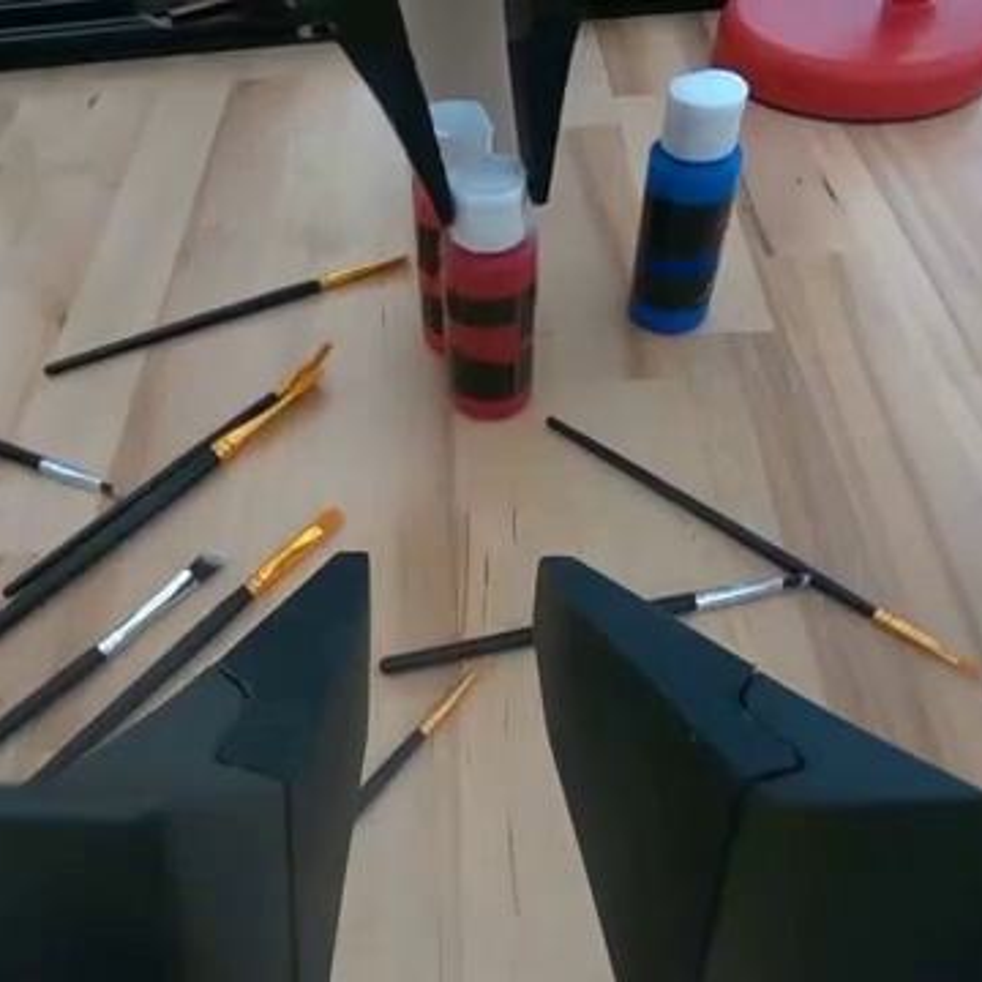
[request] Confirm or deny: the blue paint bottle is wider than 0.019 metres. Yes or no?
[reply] Yes
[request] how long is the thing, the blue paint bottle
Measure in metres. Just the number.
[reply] 0.102
